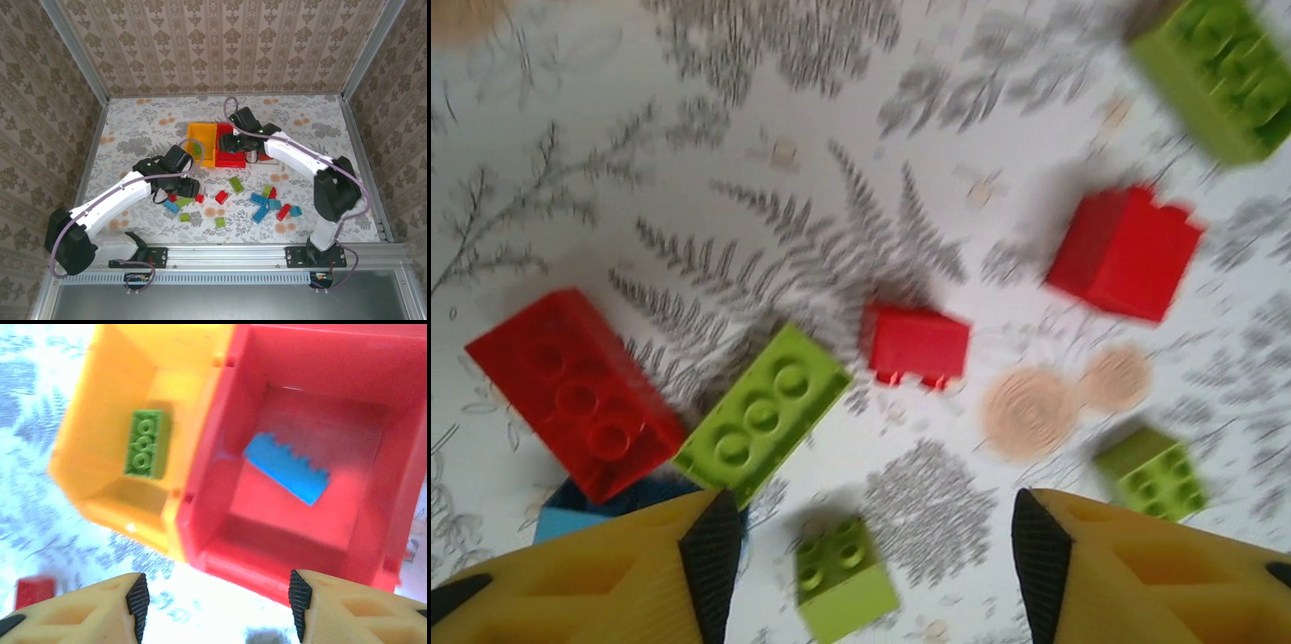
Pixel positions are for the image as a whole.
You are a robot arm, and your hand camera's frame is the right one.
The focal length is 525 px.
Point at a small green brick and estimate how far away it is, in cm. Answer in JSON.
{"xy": [844, 582], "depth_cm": 17.7}
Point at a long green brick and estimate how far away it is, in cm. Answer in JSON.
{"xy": [763, 413], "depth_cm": 18.6}
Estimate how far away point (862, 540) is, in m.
0.193
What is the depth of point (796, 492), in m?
0.202
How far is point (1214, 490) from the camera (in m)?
0.234
